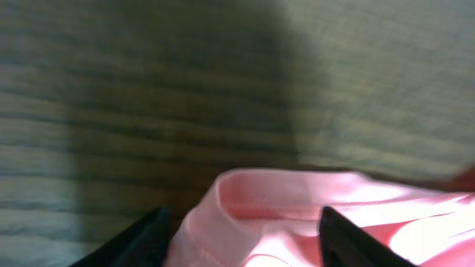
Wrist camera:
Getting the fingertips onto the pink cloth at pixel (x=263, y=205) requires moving 1 cm right, 0 cm up and 1 cm forward.
